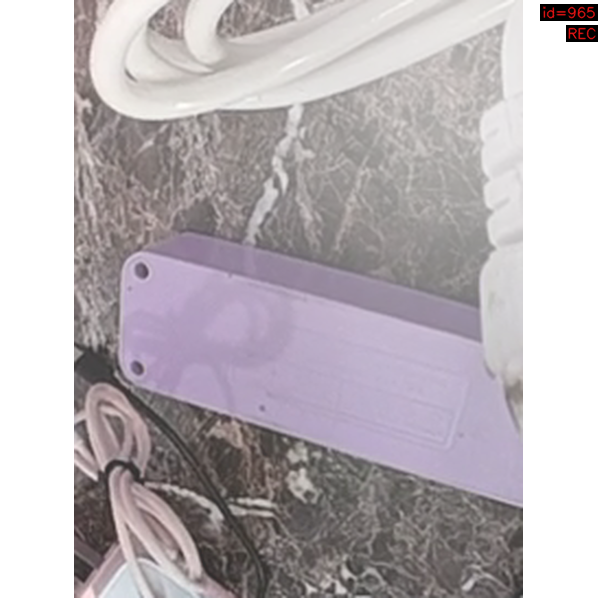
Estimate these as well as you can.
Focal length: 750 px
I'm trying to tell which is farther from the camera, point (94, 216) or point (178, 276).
point (94, 216)
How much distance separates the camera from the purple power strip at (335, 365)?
22.8 centimetres
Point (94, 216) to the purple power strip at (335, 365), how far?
11.2 centimetres
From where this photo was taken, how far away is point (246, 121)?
24.9 centimetres
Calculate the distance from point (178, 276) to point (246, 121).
5.7 centimetres
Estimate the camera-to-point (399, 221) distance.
24.8 centimetres
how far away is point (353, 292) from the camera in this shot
22.8 centimetres
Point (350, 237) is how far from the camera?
25.4 centimetres
